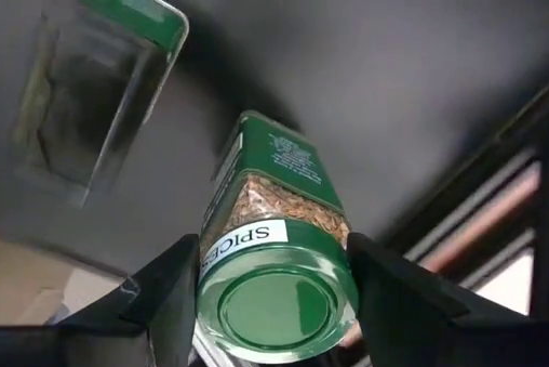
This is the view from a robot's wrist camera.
**Is the green-lidded spice jar near (275, 238) within a radius of 5.6 centimetres around the gripper fingertips?
A) No
B) Yes**
B

**to get to the lid near (277, 307), which way does the gripper go and how far on each axis
In cm, please. Round it.**
Left by 0 centimetres, down by 1 centimetre, back by 2 centimetres.

